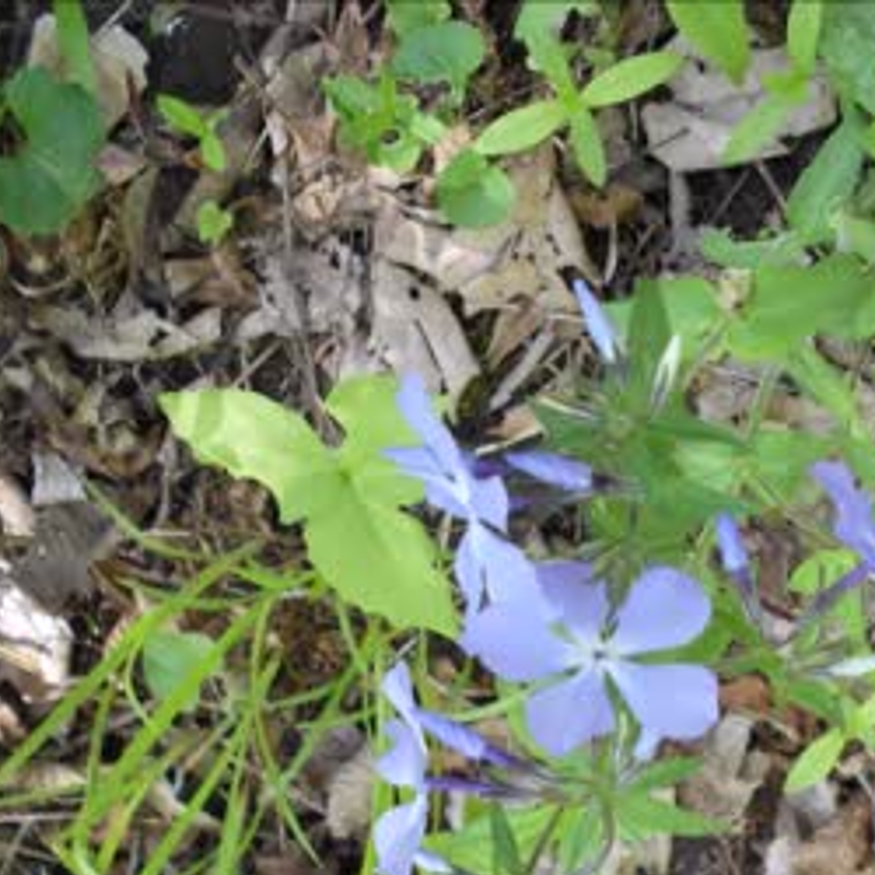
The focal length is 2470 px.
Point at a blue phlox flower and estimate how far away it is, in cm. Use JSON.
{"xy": [600, 656], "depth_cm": 23.6}
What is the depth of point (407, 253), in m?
0.32
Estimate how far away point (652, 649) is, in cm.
23.7
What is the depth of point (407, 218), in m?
0.32
